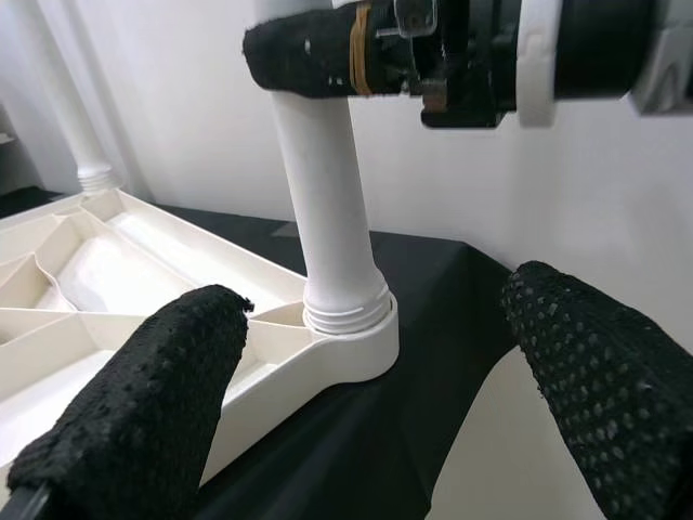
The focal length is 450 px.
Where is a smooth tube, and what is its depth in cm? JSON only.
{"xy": [348, 293], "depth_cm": 25.7}
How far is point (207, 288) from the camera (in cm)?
9.3
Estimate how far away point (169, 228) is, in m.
0.48
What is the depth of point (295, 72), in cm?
18.8
